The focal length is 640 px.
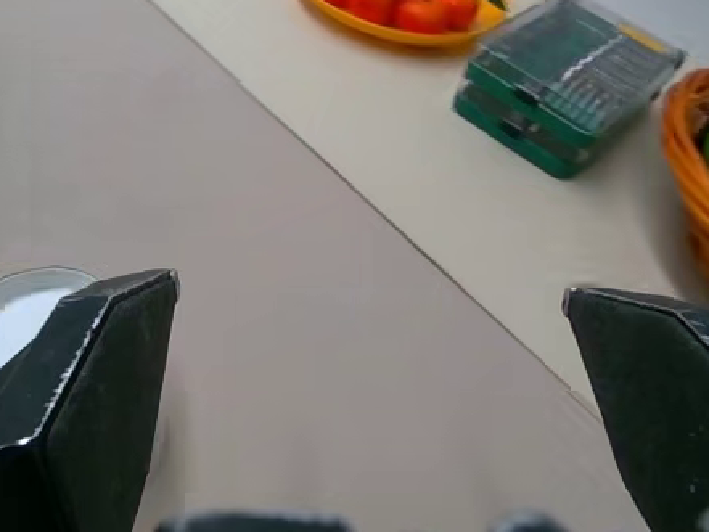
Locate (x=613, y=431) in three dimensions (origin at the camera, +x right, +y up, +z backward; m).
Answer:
(0.037, -0.023, -0.091)

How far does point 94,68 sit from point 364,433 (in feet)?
1.005

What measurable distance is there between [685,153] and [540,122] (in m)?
0.098

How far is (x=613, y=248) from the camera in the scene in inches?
16.14

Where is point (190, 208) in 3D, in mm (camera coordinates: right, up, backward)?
(-93, 33, -359)

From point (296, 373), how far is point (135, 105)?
21.8 centimetres

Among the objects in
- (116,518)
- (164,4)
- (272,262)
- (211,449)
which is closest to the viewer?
(116,518)

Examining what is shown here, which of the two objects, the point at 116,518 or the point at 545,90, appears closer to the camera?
the point at 116,518

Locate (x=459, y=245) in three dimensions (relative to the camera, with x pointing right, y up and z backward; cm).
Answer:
(6.3, 1.3, -38.5)

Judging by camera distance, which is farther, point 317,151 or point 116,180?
point 317,151

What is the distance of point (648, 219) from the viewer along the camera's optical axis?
0.436m

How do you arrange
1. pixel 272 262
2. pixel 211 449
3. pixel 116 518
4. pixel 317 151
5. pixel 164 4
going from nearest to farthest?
pixel 116 518
pixel 211 449
pixel 272 262
pixel 317 151
pixel 164 4

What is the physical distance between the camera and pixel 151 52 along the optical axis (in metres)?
0.446

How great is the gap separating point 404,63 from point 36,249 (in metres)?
0.312

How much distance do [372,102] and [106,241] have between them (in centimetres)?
22.0

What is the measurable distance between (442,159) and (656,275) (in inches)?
6.05

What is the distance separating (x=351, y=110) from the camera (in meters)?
0.449

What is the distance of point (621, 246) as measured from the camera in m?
0.412

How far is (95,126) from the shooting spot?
386 millimetres

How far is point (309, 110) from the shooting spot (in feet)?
1.443

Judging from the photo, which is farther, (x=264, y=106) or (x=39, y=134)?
(x=264, y=106)

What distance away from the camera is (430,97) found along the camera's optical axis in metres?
0.479

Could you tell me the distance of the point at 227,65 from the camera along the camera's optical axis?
0.453m
